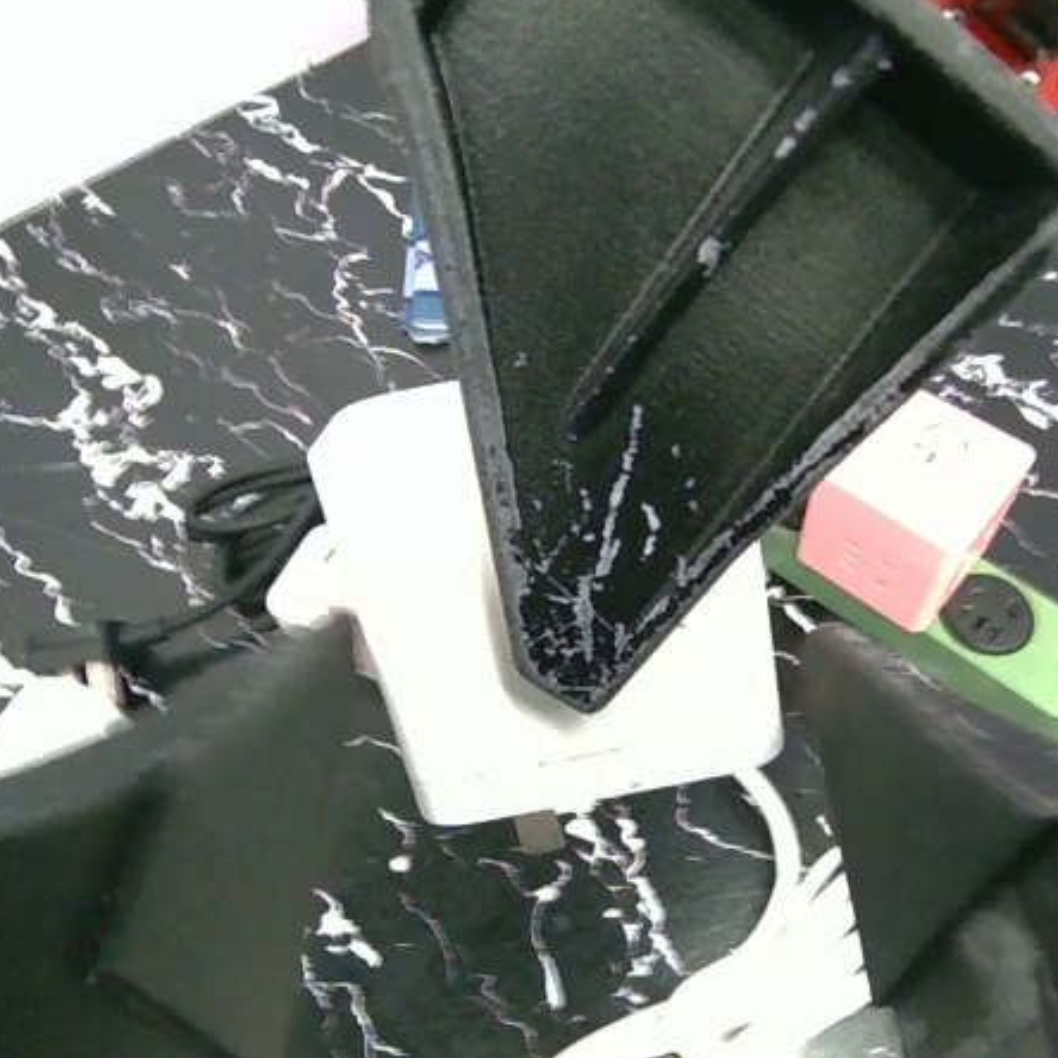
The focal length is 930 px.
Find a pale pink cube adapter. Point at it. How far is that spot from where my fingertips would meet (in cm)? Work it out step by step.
Where the fingertips would meet: pixel (587, 649), depth: about 14.9 cm
Pale pink cube adapter: pixel (899, 520), depth: about 32.5 cm
Forward = object depth - fingertip depth = 32.5 - 14.9 = 17.6 cm
Right of the fingertips: about 10.7 cm
Down from the fingertips: about -2.2 cm
Straight-line distance = sqrt(forward^2 + right^2 + down^2) = sqrt(17.6^2 + 10.7^2 + (-2.2)^2) = 20.7 cm
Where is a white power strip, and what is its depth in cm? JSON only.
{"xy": [492, 747], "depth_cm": 12.6}
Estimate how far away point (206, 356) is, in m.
0.52
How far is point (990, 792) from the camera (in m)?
0.08
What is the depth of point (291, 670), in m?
0.12
